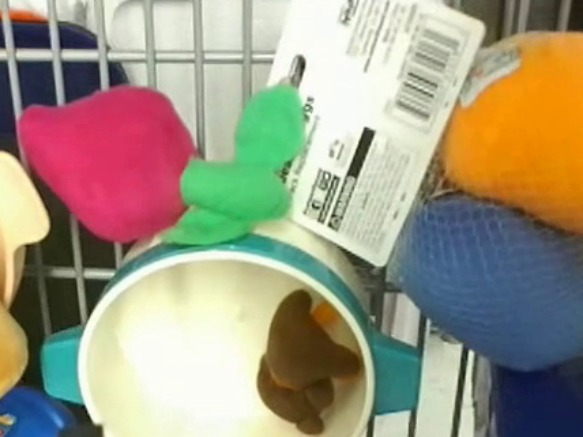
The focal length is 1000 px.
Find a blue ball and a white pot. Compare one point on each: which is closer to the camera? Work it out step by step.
Blue ball: pixel (501, 282), depth ≈ 36.9 cm
White pot: pixel (170, 368), depth ≈ 46.9 cm
Depths: 36.9 < 46.9
Answer: blue ball
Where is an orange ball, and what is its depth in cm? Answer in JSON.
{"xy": [565, 132], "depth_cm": 34.3}
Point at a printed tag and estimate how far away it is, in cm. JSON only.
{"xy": [380, 110], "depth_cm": 38.2}
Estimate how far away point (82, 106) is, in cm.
41.2
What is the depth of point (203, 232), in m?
0.404
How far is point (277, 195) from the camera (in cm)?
40.0
